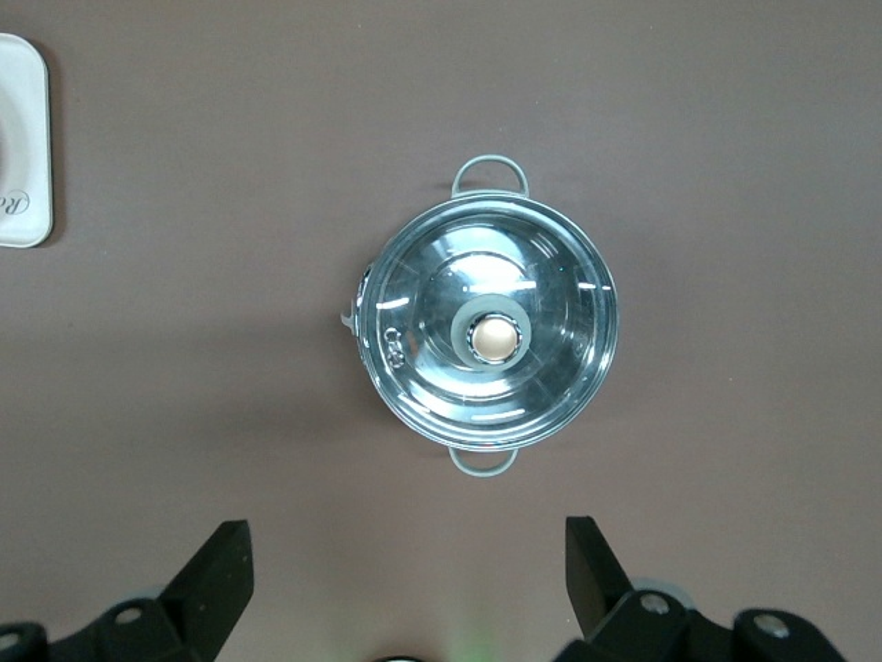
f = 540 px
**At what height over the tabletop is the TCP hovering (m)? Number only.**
0.463

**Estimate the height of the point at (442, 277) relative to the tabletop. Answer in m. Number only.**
0.032

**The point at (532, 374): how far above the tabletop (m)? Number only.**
0.080

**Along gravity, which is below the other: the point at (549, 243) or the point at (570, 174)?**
point at (570, 174)

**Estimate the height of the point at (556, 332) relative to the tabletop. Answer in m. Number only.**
0.073

